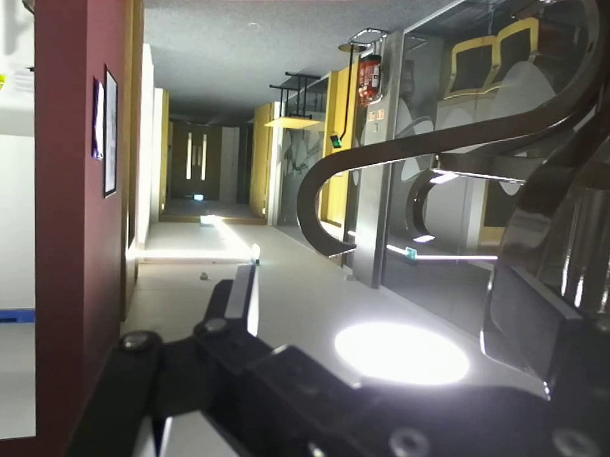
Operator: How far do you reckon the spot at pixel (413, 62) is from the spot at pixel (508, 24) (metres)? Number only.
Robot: 1.19
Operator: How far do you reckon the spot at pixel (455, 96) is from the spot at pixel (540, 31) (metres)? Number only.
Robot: 0.95
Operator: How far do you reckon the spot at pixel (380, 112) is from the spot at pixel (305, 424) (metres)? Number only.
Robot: 5.60
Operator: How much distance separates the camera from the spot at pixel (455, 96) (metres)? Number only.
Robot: 4.53
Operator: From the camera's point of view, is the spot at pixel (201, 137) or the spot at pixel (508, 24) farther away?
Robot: spot at pixel (201, 137)
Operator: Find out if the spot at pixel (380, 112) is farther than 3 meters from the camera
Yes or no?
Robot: Yes.
